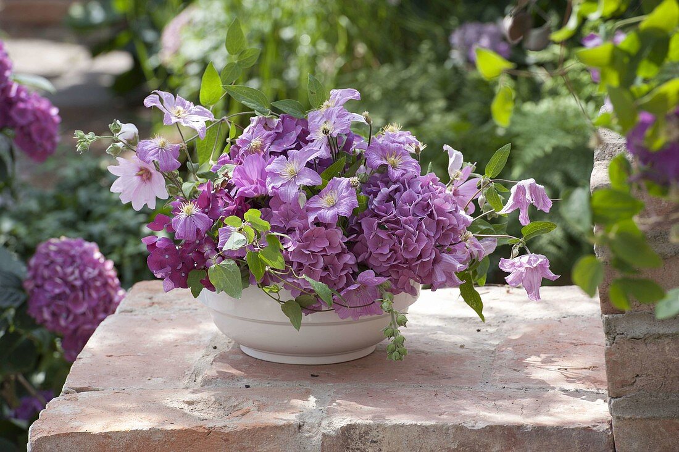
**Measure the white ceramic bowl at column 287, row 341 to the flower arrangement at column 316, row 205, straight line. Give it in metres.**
0.18 metres

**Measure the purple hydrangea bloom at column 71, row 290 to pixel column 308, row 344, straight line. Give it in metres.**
0.59 metres

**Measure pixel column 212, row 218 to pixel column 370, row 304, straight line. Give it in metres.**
0.18 metres

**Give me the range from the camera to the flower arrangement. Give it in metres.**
1.19 metres

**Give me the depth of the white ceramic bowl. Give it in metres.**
1.29 metres

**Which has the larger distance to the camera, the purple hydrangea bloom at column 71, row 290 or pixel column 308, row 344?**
the purple hydrangea bloom at column 71, row 290

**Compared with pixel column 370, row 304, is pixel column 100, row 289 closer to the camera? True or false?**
false

